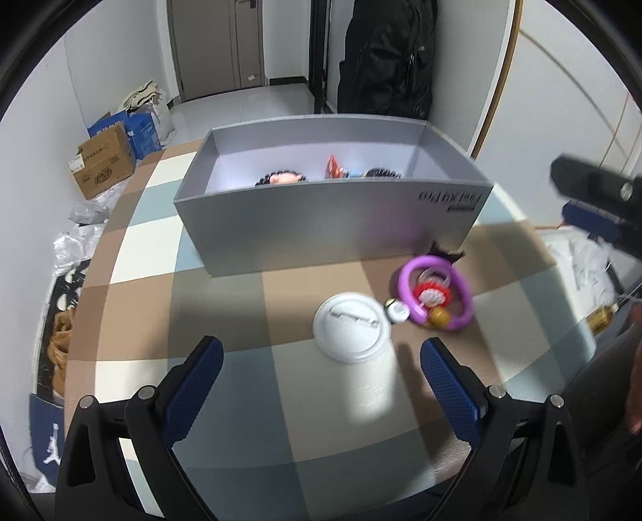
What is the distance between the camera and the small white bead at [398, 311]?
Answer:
~12.9 cm
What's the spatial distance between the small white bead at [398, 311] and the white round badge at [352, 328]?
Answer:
~2.7 cm
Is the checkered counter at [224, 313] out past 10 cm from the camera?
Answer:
yes
